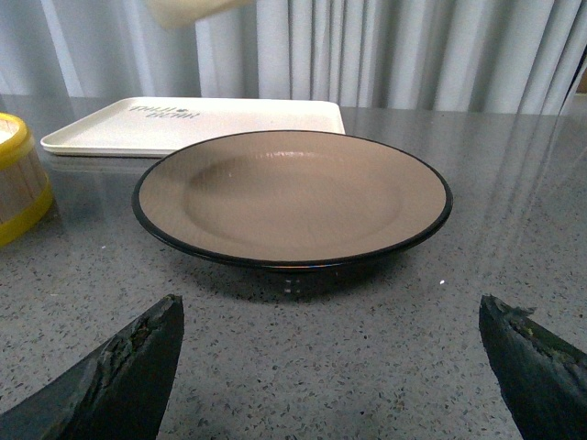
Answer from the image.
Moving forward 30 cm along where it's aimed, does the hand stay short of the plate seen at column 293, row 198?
Nope.
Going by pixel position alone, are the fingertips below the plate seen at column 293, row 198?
Yep.
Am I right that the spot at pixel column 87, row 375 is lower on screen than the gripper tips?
Yep.
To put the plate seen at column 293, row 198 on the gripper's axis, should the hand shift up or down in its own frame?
Down.
